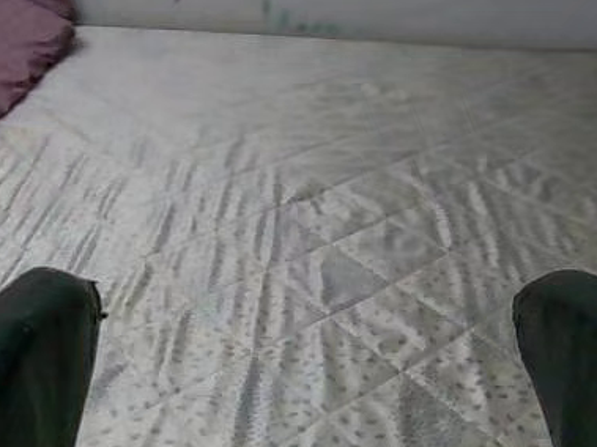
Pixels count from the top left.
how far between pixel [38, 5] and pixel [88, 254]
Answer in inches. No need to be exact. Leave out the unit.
28
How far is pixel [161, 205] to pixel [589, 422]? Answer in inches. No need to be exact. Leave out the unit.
29
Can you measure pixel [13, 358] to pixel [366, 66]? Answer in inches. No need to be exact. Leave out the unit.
47
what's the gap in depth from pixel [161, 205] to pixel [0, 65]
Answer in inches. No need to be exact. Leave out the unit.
11
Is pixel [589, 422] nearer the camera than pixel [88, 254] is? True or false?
true
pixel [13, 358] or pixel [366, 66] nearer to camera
pixel [13, 358]
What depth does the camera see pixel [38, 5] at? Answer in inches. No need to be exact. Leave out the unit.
47
